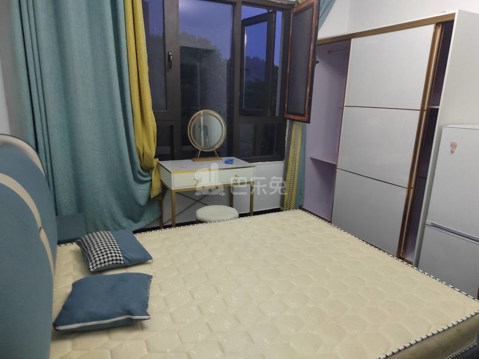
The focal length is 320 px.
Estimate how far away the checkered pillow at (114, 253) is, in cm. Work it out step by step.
Endpoints: (83, 257), (143, 245)
True span: about 36.7 cm
Apparent span = sqrt((143 - 83)^2 + (257 - 245)^2) = 61 px
Distance from the camera = focal length * true span / apparent span = 320 * 36.7 / 61 = 192.5 cm
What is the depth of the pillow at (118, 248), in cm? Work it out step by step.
Endpoints: (76, 241), (151, 259)
True span: about 46.2 cm
Apparent span = sqrt((151 - 76)^2 + (259 - 241)^2) = 77 px
Distance from the camera = focal length * true span / apparent span = 320 * 46.2 / 77 = 192.0 cm
